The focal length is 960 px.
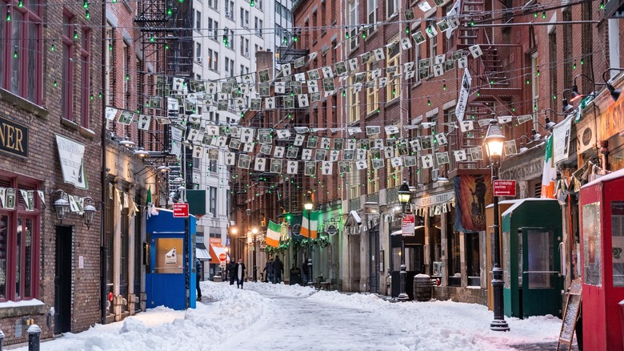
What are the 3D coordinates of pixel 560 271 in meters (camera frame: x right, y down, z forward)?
(6.10, 2.35, 23.64)

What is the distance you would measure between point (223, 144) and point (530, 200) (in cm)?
1017

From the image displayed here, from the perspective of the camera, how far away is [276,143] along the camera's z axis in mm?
71188

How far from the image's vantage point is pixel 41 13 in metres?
19.0

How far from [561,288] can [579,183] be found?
9.87 feet

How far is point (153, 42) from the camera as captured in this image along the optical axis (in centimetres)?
3111

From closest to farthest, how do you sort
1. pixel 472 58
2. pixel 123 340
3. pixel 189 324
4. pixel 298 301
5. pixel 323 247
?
pixel 123 340 < pixel 189 324 < pixel 472 58 < pixel 298 301 < pixel 323 247

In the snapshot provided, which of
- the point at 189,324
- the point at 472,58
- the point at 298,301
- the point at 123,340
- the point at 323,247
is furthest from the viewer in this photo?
the point at 323,247

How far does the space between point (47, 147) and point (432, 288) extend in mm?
20550

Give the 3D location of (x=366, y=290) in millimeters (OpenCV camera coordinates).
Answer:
(2748, 5842, 48969)

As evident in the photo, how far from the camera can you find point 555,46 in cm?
2636

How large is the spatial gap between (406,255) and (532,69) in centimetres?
1391

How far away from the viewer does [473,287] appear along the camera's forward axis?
33562 millimetres

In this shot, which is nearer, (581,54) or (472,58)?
(581,54)

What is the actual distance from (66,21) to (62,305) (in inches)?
247

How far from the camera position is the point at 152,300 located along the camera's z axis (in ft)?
101

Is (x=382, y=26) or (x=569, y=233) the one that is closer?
(x=569, y=233)

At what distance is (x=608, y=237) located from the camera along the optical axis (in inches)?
481

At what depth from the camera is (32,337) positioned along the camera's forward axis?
1017 cm

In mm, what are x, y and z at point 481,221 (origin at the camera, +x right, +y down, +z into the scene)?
(5747, 1562, 32688)

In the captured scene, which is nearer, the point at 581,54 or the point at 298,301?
the point at 581,54

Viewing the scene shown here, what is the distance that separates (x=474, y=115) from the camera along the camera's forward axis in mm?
32438

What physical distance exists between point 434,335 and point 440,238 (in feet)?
70.6
